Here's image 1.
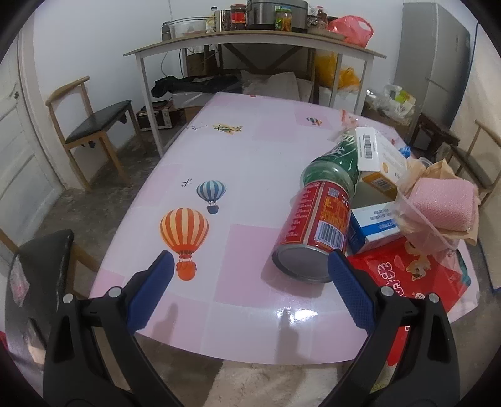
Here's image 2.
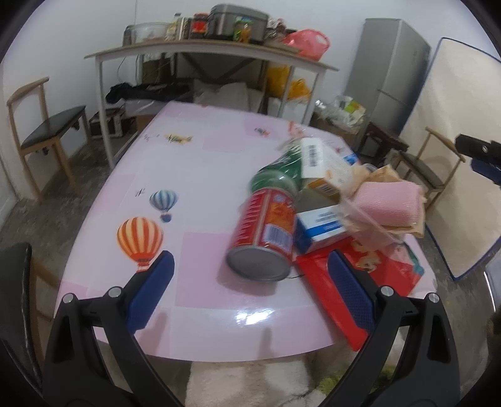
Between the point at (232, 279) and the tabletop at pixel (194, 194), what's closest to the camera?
point at (232, 279)

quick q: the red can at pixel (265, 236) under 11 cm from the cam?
No.

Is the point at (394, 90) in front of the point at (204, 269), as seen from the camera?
No.

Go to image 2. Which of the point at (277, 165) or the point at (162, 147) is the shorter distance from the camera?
point at (277, 165)

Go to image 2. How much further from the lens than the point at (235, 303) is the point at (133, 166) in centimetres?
12.1

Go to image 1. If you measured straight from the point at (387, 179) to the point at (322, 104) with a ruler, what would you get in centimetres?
149.8

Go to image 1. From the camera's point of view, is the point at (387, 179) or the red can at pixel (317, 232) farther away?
point at (387, 179)

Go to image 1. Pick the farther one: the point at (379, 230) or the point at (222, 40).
point at (222, 40)

